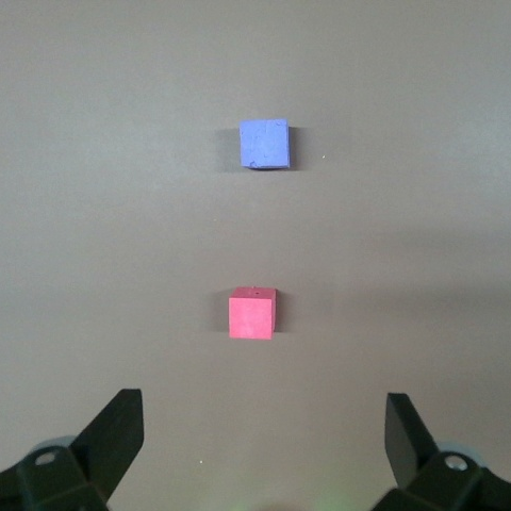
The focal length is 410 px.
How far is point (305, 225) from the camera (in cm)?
60.8
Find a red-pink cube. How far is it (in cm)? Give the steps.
Location: (250, 303)
Endpoints: (229, 313), (275, 313)
Size in the image = 275 - 229 = 46 px
Real size: about 6.4 cm
Distance = focal length * real size / size in the image = 410 * 6.4 / 46 = 57.0 cm
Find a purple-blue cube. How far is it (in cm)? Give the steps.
Location: (264, 137)
Endpoints: (264, 119), (264, 168)
Size in the image = 168 - 119 = 49 px
Real size: about 6.1 cm
Distance = focal length * real size / size in the image = 410 * 6.1 / 49 = 51.0 cm
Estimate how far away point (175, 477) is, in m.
0.695
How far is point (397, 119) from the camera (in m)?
0.576
